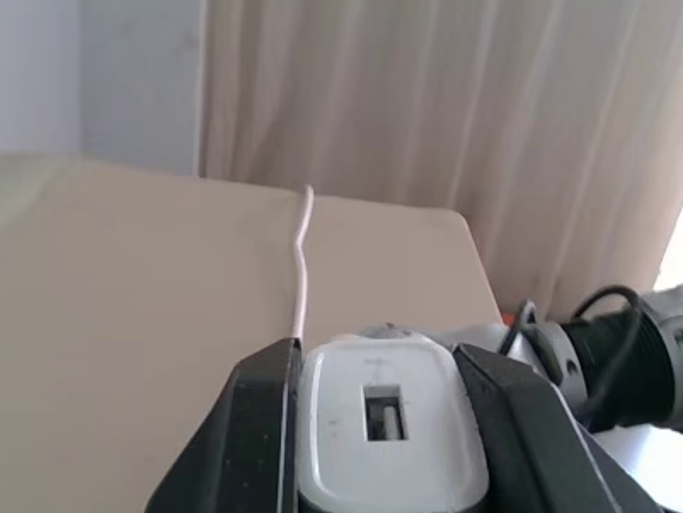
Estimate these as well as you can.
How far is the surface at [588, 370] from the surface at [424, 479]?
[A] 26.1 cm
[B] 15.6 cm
A
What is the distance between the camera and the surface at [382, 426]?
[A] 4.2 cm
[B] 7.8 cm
B
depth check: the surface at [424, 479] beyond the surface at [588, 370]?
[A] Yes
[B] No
B
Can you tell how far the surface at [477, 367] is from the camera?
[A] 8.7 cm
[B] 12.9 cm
A
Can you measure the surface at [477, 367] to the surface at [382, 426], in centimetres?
1.7 cm
